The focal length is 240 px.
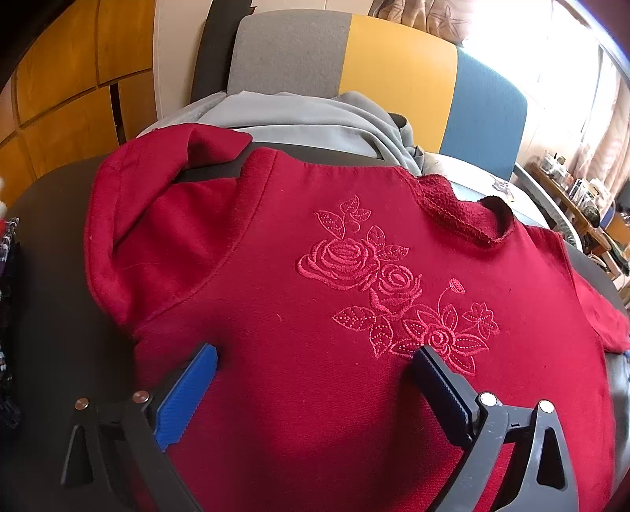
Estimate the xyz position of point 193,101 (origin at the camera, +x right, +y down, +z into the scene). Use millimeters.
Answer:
(-457, -661, 660)

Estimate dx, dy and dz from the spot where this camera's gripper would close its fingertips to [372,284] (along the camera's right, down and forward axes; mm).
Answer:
(34, -29, 6)

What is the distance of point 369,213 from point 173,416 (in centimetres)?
17.2

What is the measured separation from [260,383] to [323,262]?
0.076m

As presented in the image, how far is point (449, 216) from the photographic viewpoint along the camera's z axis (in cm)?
17.6

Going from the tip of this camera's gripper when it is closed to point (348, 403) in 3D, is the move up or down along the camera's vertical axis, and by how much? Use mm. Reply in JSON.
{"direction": "down", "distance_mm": 22}

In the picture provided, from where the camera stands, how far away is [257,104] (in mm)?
500

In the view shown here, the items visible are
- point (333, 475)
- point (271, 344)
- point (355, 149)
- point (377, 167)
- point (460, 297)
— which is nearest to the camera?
point (333, 475)

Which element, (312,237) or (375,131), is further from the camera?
(375,131)

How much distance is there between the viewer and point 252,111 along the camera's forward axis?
0.487m

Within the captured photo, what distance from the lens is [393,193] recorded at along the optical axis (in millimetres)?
190

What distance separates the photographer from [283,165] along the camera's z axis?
0.182 metres

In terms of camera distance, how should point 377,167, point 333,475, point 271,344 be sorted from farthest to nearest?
point 377,167
point 271,344
point 333,475

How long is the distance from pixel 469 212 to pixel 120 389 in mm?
302

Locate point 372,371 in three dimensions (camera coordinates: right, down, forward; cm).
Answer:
(2.8, 4.5, 10.6)

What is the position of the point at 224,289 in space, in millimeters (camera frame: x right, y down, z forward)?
(-49, 8, 127)

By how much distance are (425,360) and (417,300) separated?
0.045 m

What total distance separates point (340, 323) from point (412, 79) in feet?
2.735

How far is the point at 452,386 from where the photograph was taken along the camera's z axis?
7.4cm

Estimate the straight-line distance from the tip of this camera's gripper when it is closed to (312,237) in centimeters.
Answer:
6.4

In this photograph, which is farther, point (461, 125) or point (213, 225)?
point (461, 125)

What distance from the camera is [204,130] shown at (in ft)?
0.656

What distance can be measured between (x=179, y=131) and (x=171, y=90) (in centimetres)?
109.2

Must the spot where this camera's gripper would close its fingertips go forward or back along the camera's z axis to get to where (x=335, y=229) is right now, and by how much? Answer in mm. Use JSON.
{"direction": "forward", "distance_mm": 30}

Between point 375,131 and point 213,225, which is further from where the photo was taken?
point 375,131

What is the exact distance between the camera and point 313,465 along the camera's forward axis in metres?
0.077

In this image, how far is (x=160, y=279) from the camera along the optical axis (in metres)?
0.125
